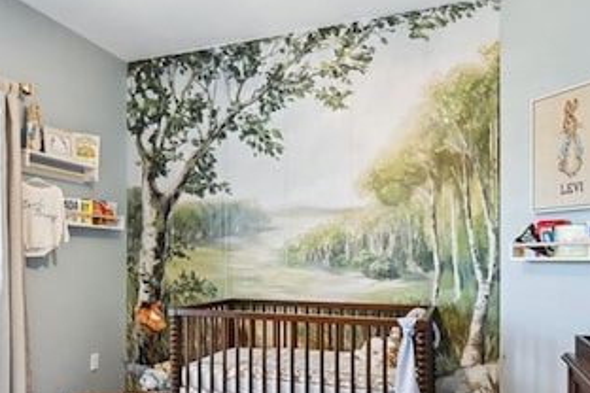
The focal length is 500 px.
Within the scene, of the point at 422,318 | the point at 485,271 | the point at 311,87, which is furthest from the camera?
the point at 311,87

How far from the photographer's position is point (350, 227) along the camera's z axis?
3.22 meters

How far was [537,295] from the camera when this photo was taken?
263cm

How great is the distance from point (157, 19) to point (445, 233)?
2.18 metres

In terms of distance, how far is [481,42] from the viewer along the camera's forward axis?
3036 mm

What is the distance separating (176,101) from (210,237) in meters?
1.04

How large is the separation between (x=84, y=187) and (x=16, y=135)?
72 cm

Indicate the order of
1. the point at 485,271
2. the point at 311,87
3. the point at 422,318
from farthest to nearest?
the point at 311,87
the point at 485,271
the point at 422,318

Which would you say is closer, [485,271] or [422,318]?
[422,318]

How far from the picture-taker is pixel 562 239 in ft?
7.87

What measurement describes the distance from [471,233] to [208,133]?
1897mm

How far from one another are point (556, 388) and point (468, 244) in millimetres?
876

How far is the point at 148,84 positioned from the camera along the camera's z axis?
3852 millimetres

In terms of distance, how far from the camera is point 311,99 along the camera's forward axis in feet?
11.2

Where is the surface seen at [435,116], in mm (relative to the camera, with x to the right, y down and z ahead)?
(820, -453, 3094)

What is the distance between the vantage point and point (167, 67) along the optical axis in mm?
3816

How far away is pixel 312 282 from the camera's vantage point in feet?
10.8

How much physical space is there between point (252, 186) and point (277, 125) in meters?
0.44

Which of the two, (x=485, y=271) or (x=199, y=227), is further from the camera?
(x=199, y=227)

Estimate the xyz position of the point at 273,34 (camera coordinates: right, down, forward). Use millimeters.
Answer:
(-158, -1049, 3492)

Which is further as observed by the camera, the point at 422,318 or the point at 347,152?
the point at 347,152

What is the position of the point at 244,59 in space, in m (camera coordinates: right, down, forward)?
(-0.36, -0.92, 3.60)

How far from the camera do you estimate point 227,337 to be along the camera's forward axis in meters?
2.86
